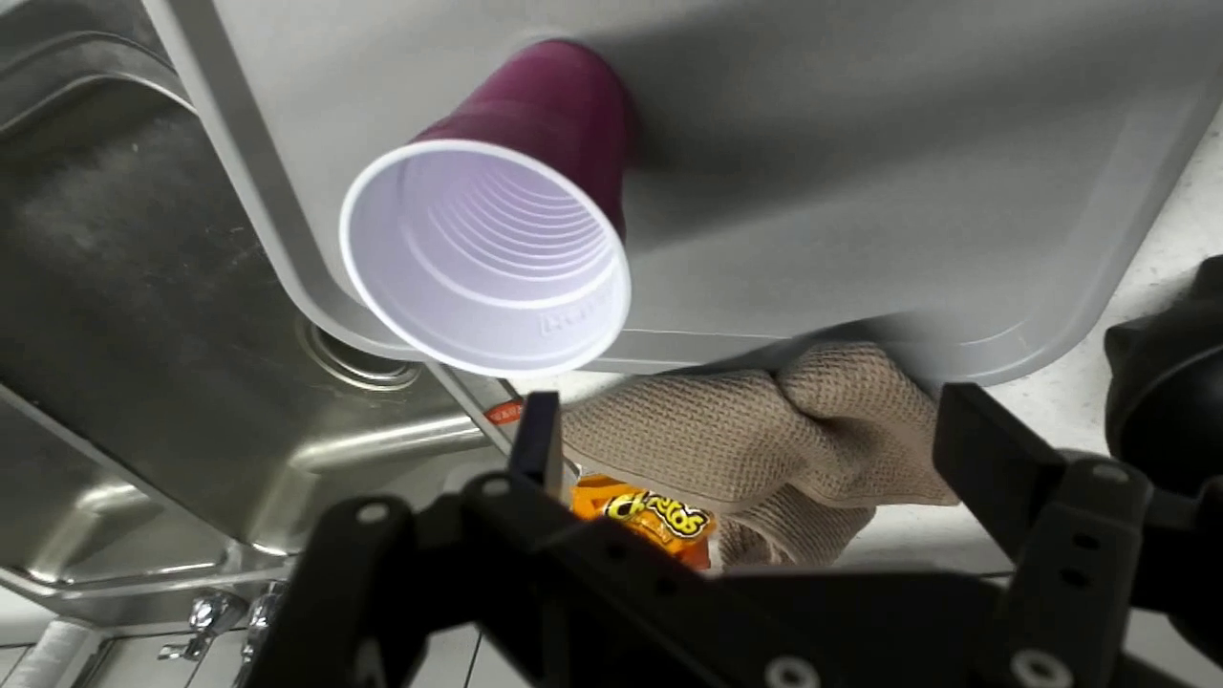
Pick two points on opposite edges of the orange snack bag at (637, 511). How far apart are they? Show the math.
Physical size: about 9.4 cm
Opposite edges: (576, 484), (707, 543)
Size in the image = sqrt((707 - 576)^2 + (543 - 484)^2) = 144 px
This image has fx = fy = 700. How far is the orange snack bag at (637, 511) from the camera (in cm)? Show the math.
Distance = focal length * physical size / size in the image = 700 * 9.4 / 144 = 45.7 cm
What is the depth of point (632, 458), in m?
0.377
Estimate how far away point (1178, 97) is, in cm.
25.9
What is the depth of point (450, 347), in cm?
24.9
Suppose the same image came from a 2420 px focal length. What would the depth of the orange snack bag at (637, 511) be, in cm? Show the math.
Distance = focal length * physical size / size in the image = 2420 * 9.4 / 144 = 158.0 cm
